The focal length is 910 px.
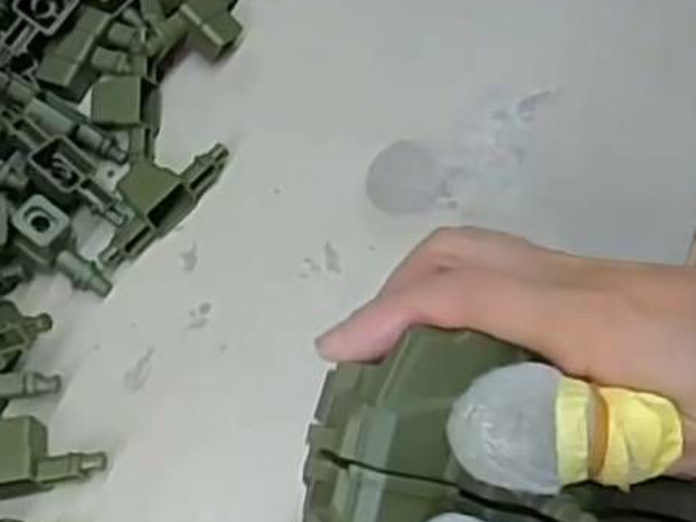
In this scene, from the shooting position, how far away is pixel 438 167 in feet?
1.302

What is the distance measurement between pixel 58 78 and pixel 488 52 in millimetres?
195

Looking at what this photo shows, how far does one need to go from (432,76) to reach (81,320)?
18.4 centimetres

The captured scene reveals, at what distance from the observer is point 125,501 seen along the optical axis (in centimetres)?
35.4

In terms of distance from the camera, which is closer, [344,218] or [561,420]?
[561,420]

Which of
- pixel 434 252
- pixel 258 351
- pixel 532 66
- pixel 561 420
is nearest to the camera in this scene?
pixel 561 420

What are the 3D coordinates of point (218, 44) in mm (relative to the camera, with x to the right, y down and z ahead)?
(-58, -98, 409)

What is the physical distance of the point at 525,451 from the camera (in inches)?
8.55

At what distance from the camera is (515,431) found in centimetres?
21.6

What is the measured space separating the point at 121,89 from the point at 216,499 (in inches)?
6.97

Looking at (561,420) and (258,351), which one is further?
(258,351)

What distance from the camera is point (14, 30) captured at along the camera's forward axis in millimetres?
395

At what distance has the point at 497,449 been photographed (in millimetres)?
216

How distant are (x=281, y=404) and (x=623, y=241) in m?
0.158

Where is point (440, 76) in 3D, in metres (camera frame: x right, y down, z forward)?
(0.042, -0.084, 0.409)

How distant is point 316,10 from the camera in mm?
427

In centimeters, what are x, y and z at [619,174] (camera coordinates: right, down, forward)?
(11.9, -3.8, 39.3)

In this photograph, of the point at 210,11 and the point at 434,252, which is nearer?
the point at 434,252

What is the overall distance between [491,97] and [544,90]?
0.080 ft

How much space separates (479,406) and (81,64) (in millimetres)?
272

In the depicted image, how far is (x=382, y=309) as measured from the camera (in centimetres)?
24.5

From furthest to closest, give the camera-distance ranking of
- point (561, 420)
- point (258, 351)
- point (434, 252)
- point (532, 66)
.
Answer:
1. point (532, 66)
2. point (258, 351)
3. point (434, 252)
4. point (561, 420)

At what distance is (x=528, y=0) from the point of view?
1.407 feet
